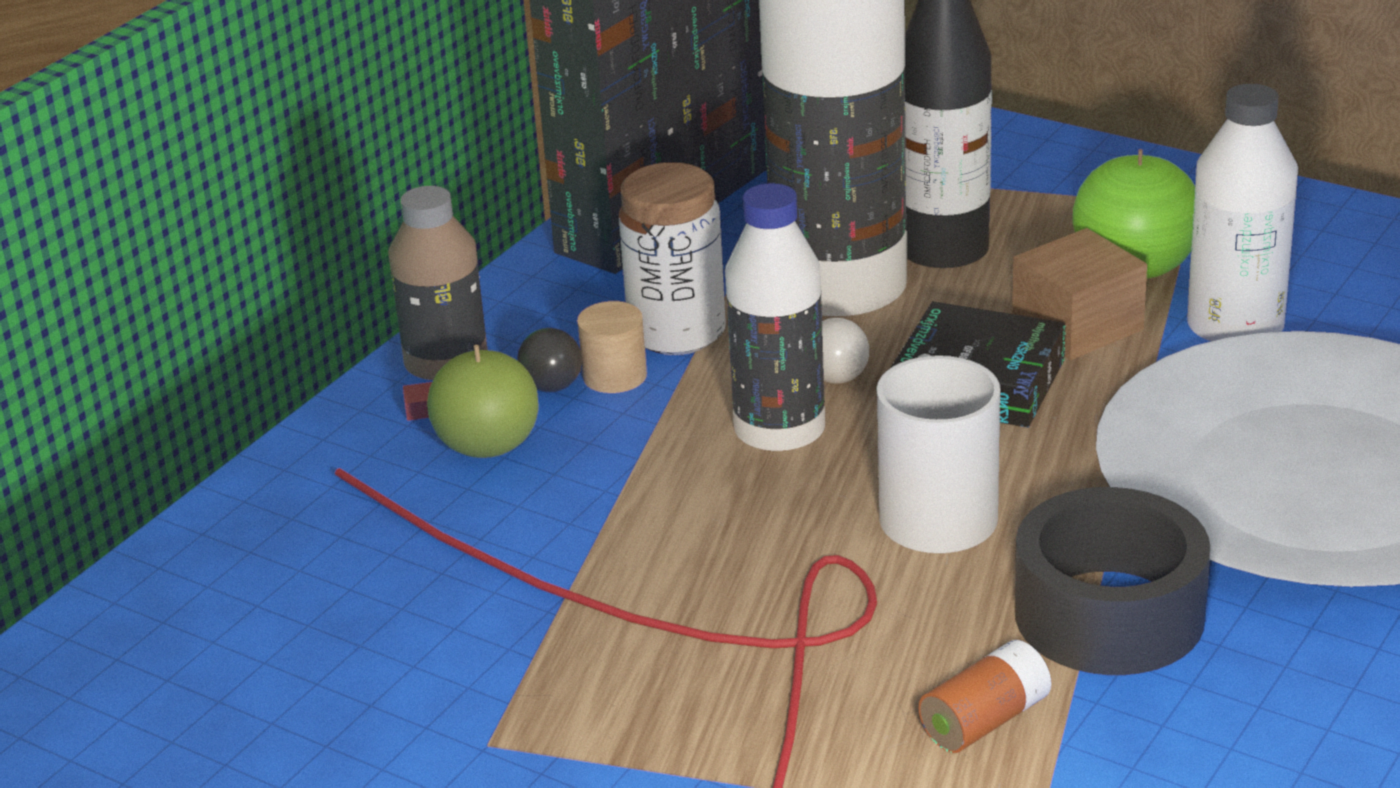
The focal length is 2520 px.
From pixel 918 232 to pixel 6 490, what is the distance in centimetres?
63.2

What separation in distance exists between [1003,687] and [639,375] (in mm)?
387

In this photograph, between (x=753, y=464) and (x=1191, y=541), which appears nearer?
(x=1191, y=541)

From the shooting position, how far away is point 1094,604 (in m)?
1.273

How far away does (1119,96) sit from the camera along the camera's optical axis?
1.885 metres

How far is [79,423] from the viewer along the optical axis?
1.733 meters

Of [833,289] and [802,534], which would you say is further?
[833,289]

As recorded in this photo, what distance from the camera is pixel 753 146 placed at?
5.752 ft

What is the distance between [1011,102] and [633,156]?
41.8cm

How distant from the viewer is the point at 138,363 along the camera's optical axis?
1.769 m

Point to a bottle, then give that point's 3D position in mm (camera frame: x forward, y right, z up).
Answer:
(435, 284), at (1531, -161, 66)

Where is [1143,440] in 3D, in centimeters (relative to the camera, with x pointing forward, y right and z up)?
(145.0, 25.5, -2.7)

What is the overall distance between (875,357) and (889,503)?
7.46 inches

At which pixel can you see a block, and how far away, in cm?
(1082, 290), 152.5 cm

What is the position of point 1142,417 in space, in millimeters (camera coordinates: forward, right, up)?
(1466, 257, -14)

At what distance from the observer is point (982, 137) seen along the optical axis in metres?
1.608

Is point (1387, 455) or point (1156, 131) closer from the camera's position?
point (1387, 455)

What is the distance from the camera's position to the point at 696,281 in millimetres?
1545

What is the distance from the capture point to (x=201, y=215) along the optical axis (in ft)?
5.858
